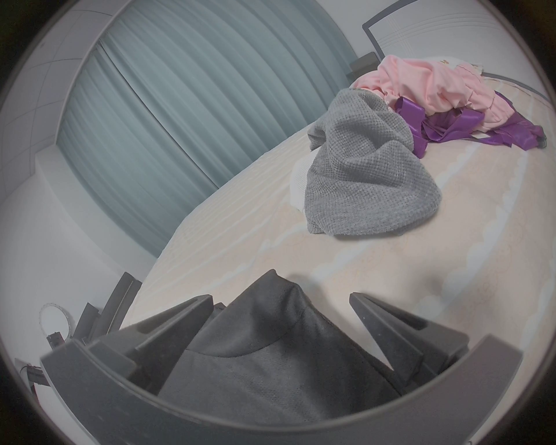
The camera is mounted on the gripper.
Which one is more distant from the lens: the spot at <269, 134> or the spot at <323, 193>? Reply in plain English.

My answer is the spot at <269, 134>.

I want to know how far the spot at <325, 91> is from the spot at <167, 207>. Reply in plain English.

Somewhere around 195.2 centimetres.

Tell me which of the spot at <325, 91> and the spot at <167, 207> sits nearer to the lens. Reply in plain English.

The spot at <325, 91>, by the look of it.

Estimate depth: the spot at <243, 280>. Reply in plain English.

I'd estimate 18.7 centimetres.

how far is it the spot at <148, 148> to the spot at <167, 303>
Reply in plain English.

roughly 157.7 centimetres

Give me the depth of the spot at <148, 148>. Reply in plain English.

Estimated at 108.6 centimetres.

